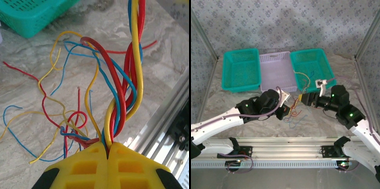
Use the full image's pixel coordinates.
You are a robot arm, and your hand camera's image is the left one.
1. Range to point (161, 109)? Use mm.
375
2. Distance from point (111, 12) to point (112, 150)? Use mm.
437
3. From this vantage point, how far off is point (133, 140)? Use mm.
327
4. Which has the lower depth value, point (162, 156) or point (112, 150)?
point (112, 150)
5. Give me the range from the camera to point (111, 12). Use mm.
430
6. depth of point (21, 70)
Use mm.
310
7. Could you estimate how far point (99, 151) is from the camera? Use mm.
80
